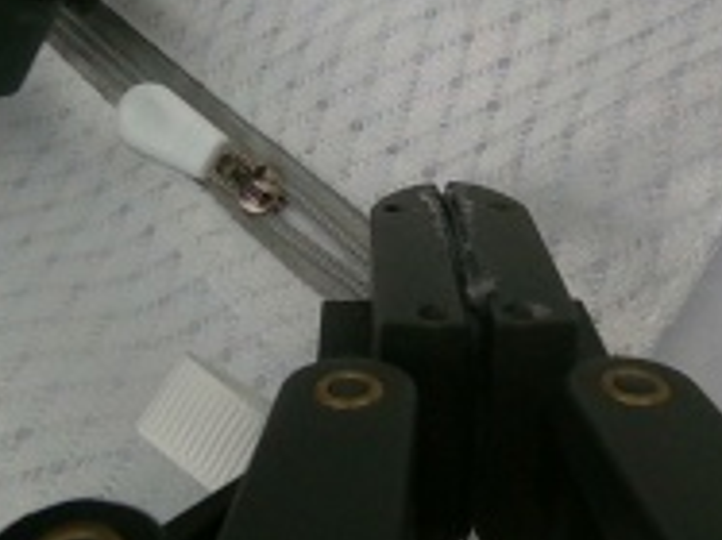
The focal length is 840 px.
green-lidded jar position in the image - Can't see any green-lidded jar.
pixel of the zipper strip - (310, 233)
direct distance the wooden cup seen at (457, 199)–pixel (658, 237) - No wooden cup in this image.
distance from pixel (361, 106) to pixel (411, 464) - 8.0 cm.
